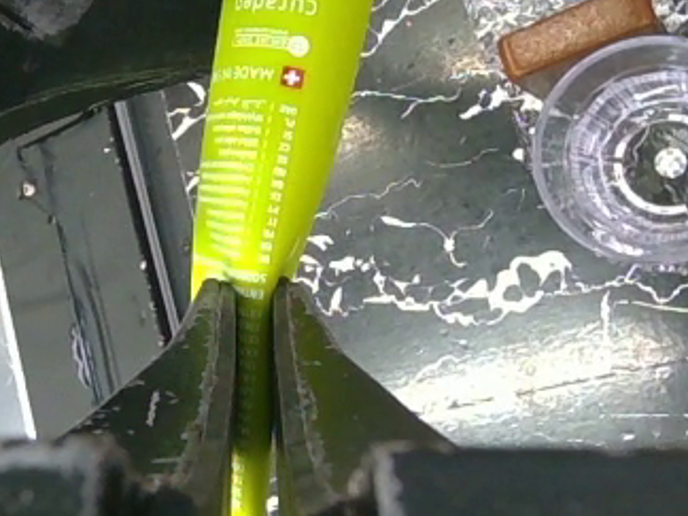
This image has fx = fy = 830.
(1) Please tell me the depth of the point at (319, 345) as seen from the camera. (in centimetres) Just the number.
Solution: 11.1
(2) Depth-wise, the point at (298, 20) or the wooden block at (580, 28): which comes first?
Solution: point at (298, 20)
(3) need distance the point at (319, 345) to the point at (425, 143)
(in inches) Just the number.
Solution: 13.4
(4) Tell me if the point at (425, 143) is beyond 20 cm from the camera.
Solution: yep
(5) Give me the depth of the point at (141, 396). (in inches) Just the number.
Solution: 3.6
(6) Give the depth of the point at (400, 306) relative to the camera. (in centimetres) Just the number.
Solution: 45.1
